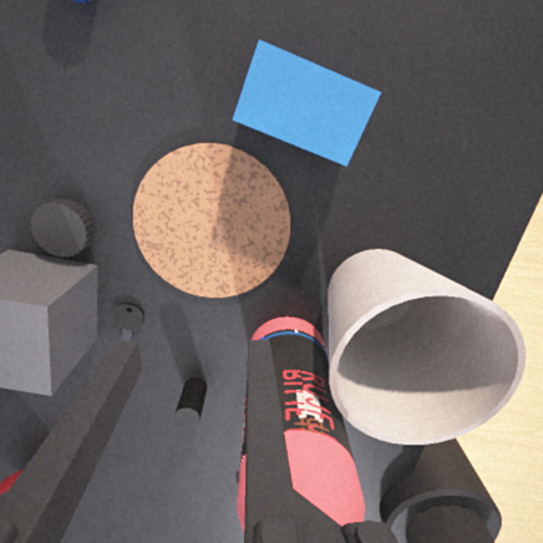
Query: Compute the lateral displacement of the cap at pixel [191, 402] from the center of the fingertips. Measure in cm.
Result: Left: 2.1 cm.
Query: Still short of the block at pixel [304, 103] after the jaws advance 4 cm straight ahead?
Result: Yes.
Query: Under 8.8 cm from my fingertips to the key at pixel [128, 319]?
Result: No.
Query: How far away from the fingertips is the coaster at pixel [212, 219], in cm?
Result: About 11.1 cm.
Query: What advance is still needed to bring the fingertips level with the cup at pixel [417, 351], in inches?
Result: About 3.0 in.
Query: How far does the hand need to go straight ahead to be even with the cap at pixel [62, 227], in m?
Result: About 0.105 m.
